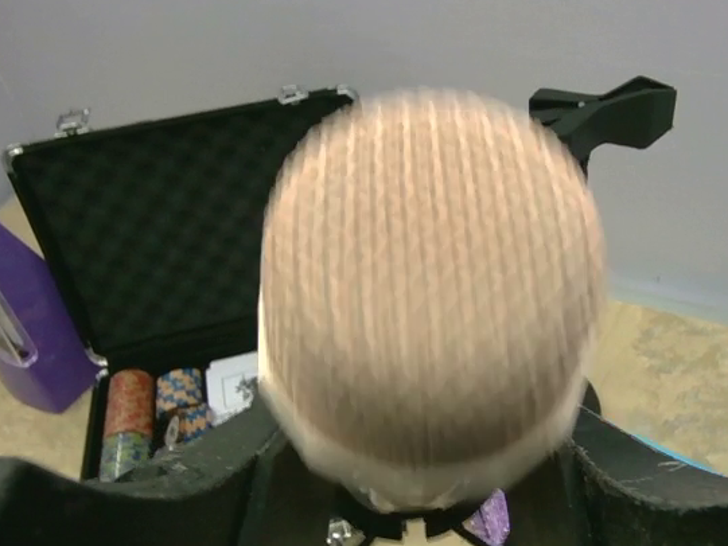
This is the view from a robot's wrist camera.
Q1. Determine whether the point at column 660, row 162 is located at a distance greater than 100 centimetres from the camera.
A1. No.

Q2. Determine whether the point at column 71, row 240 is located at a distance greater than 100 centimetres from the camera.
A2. No.

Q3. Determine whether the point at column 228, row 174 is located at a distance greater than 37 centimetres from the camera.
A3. Yes.

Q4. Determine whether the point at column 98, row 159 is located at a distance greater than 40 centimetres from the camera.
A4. Yes.

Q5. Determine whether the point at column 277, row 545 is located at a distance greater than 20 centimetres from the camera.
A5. No.

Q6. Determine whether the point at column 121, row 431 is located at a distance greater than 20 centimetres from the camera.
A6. Yes.

